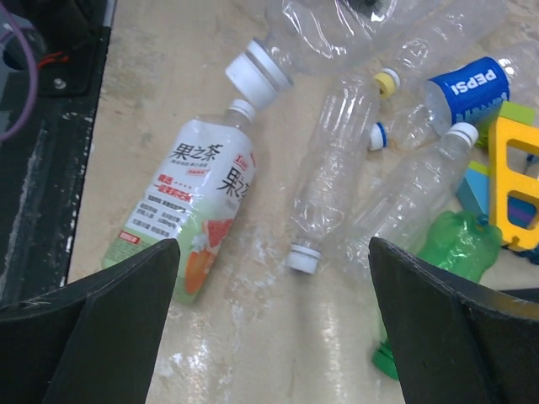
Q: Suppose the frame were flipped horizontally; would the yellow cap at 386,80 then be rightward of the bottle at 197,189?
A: No.
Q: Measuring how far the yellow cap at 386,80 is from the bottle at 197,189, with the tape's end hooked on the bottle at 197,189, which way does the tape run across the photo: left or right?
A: Right.
